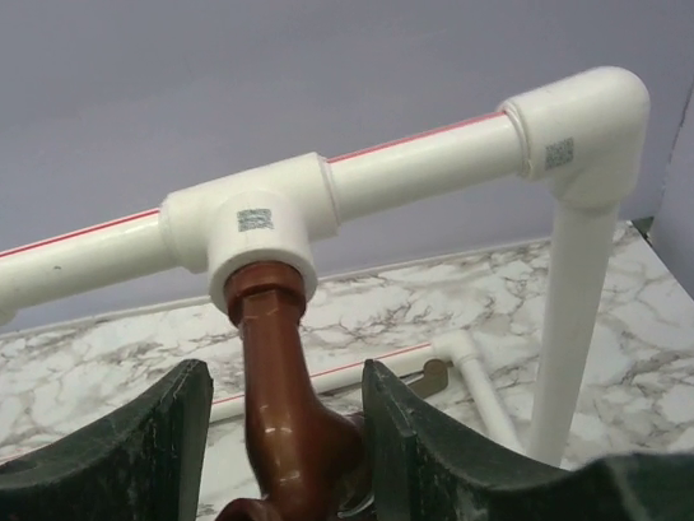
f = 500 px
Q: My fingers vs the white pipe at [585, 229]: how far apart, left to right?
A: right 5.0 inches
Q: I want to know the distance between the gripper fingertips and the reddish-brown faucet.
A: 1.2 inches
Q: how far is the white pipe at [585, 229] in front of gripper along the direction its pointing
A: 3.2 inches
